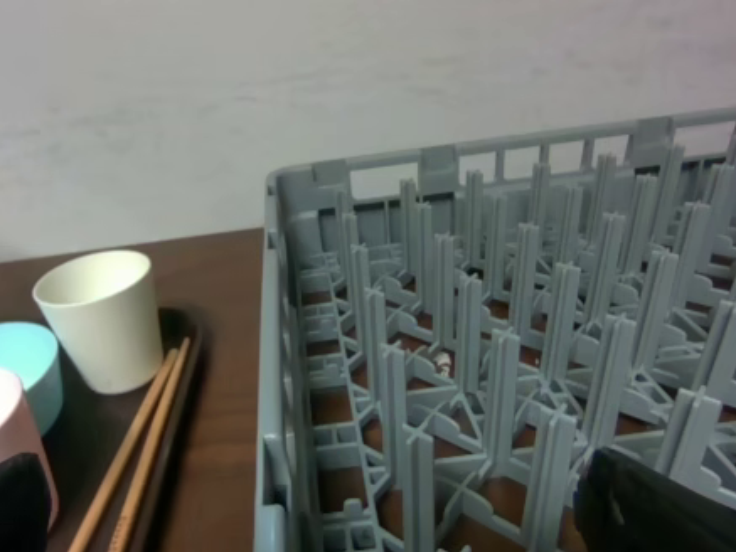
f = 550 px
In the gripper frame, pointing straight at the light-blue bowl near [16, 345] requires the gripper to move down.
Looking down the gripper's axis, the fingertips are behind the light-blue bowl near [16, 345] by 26.5 centimetres.
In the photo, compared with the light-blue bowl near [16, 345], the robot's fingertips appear lower.
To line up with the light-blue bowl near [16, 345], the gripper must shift left.
